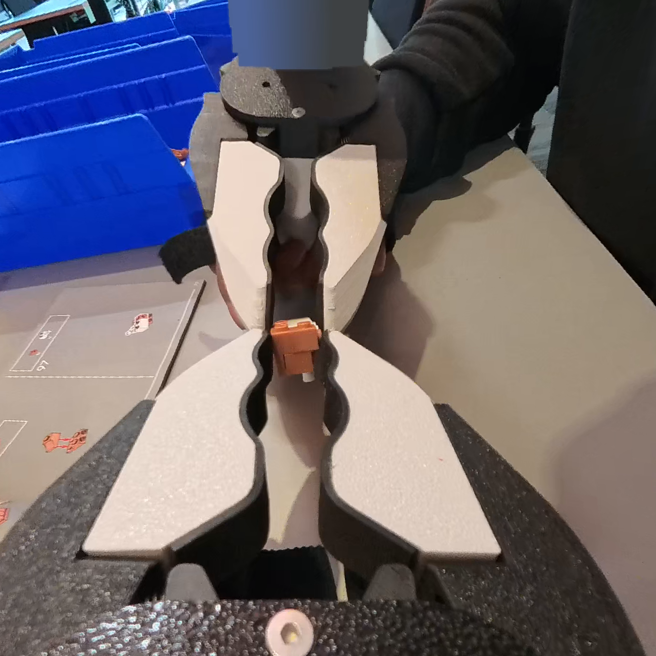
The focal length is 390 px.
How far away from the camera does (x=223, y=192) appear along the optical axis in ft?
0.543

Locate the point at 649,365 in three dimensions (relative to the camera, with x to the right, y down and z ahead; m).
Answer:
(0.158, 0.021, 0.209)

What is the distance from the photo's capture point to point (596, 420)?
0.190 metres

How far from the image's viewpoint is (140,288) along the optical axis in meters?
0.303

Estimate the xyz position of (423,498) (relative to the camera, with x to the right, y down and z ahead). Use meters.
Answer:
(0.017, 0.031, 0.070)

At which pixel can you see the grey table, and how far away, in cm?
[512, 305], 24.8 cm

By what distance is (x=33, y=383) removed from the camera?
9.56 inches

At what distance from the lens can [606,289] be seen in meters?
0.249

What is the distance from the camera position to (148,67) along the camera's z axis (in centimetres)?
42.4

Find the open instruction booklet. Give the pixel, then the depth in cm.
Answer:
(102,346), 26.1 cm

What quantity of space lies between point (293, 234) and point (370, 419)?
14.9 cm

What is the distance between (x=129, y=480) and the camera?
6.8 cm

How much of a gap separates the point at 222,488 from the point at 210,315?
8.64 inches

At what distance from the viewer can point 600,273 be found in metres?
0.258
